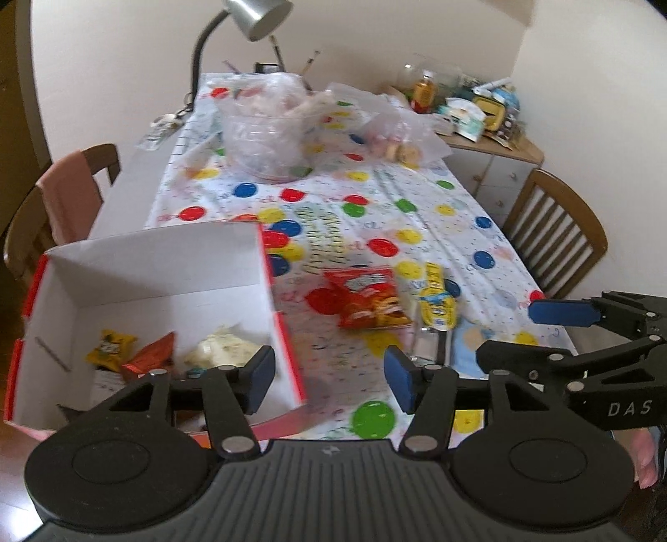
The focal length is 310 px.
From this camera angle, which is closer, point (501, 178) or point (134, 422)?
point (134, 422)

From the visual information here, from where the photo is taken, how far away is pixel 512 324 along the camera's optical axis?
17.11 inches

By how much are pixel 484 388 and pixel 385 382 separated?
27.5 cm

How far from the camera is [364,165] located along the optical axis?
67.8 cm

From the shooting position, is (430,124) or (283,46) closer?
(430,124)

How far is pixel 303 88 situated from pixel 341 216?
0.841 ft

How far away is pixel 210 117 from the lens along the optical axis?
2.329 ft

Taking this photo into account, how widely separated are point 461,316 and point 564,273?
0.850 metres

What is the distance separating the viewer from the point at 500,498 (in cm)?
4.0

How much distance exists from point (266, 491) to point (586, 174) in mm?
1265

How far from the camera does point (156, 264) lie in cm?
33.4

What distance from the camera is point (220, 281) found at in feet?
1.264

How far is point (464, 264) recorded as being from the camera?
20.06 inches

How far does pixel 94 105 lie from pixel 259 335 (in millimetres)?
1002

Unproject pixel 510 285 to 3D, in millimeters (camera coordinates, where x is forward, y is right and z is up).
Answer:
(493, 322, -15)

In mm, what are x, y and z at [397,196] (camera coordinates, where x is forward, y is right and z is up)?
(610, 137, 163)

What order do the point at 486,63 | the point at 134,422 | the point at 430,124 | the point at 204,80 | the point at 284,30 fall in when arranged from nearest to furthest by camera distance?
1. the point at 134,422
2. the point at 430,124
3. the point at 204,80
4. the point at 284,30
5. the point at 486,63

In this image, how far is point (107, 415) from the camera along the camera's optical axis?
2.37 inches

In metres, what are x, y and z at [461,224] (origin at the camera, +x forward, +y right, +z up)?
(0.589, 0.265, 0.107)

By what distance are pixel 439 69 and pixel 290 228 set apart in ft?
2.994

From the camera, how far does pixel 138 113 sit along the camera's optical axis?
77.7 centimetres

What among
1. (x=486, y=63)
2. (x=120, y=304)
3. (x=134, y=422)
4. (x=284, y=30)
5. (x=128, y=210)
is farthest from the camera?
(x=486, y=63)

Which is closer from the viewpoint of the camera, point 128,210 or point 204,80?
point 128,210
